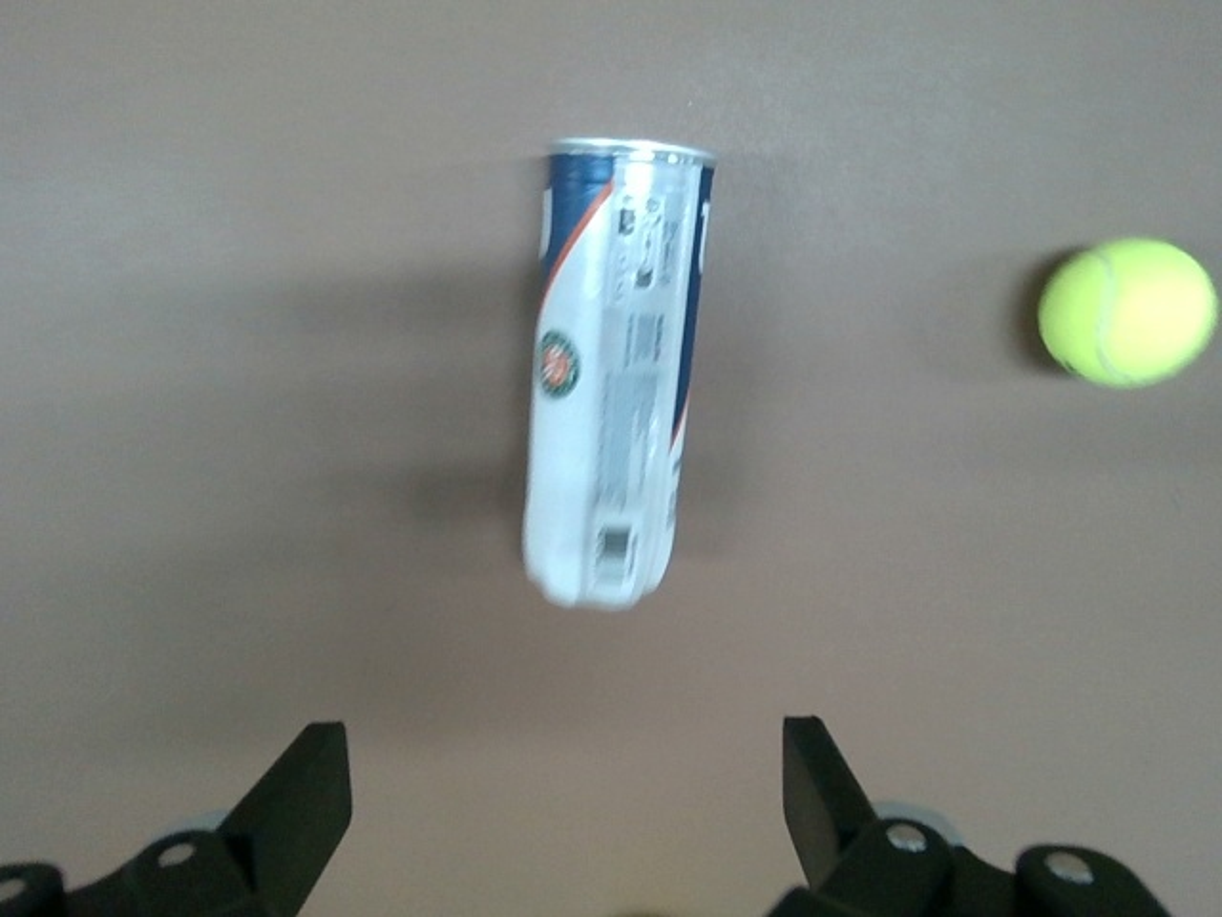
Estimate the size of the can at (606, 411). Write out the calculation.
Physical span ≈ 21.3 cm
Opposite edges: (588, 607), (633, 139)
Span in pixels = √((633 − 588)² + (607 − 139)²) = 470 px
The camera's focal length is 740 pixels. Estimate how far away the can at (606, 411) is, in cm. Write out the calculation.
Depth = focal length × physical span ÷ span in pixels = 740 × 21.3 ÷ 470 = 33.5 cm
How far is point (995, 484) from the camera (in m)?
0.405
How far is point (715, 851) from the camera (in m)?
0.486
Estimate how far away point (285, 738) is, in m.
0.469
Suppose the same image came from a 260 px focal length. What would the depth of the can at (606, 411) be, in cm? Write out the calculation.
Depth = focal length × physical span ÷ span in pixels = 260 × 21.3 ÷ 470 = 11.8 cm
